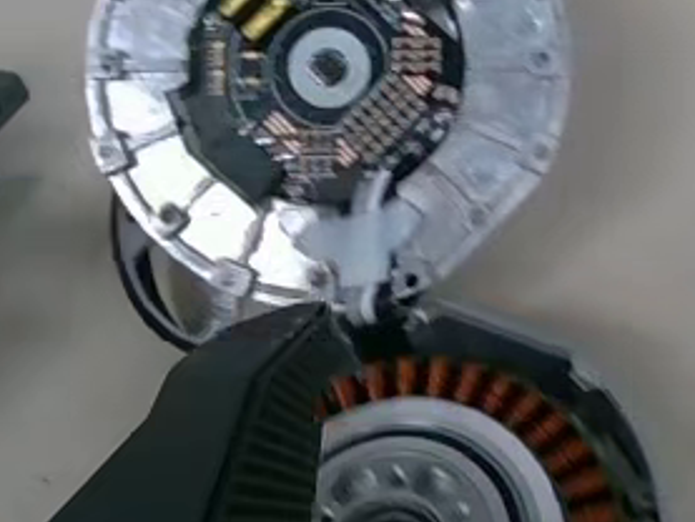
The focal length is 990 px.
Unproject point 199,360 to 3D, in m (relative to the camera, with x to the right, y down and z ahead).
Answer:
(-0.012, 0.009, 0.088)

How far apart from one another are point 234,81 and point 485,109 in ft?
0.154

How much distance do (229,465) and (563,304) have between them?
0.138 meters

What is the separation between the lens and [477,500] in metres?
0.159

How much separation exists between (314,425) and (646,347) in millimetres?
110

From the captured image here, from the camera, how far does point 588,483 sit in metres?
0.155

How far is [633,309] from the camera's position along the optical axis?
0.191m

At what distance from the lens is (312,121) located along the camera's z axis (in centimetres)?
18.5

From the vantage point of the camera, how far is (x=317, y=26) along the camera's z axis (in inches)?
7.21

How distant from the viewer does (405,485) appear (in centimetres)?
16.5

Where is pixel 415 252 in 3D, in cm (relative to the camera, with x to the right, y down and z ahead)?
(1.3, -0.2, 17.7)

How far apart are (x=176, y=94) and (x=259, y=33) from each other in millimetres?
19

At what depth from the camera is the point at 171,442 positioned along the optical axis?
0.245 feet

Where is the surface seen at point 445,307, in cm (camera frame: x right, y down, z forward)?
(1.8, 0.8, 17.7)

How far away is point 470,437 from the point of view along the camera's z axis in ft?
0.543

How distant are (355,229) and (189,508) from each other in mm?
115

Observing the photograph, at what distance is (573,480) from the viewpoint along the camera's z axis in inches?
6.21

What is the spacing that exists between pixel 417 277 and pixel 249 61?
0.051 m
